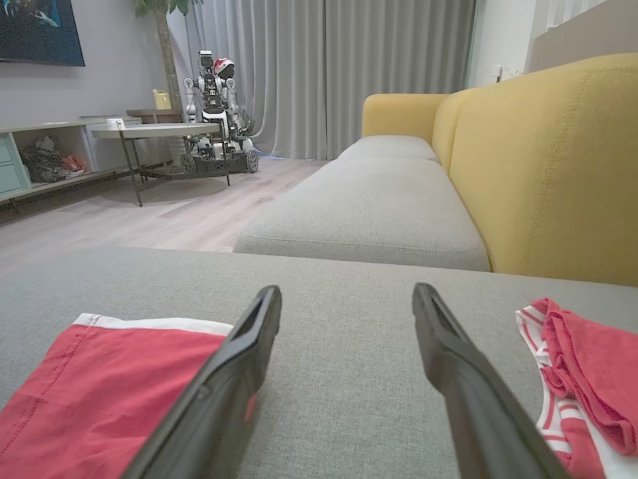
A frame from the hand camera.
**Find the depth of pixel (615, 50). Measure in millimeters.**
831 millimeters

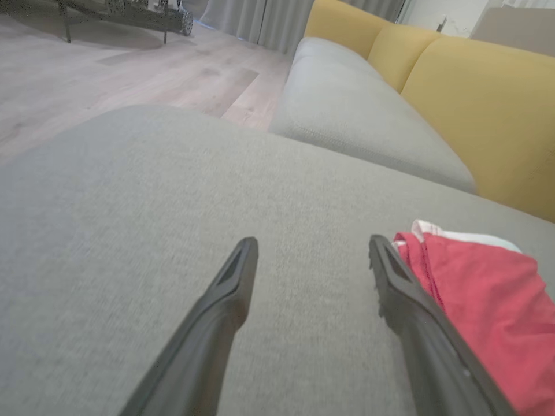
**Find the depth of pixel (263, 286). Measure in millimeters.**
219 millimeters

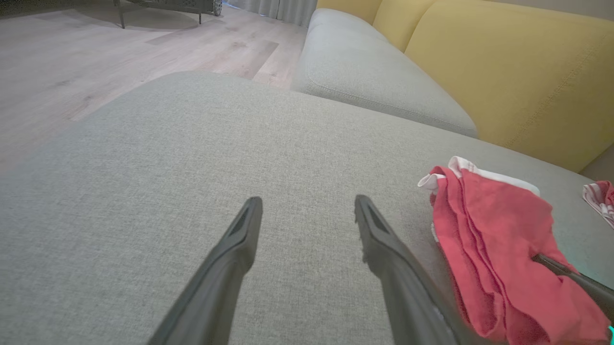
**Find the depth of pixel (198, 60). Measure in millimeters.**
1428 millimeters

